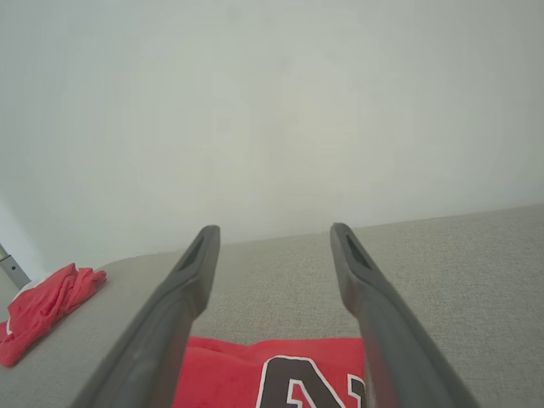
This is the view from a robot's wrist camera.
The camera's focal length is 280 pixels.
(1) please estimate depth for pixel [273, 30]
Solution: ~0.52 m
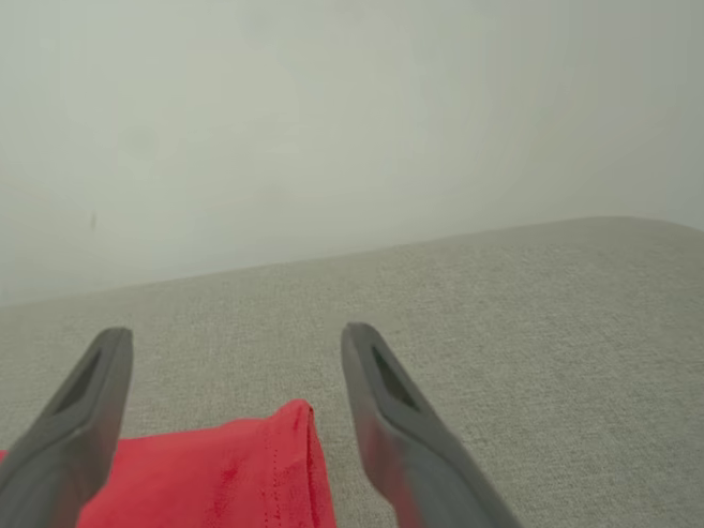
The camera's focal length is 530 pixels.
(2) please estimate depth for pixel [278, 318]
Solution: ~0.32 m
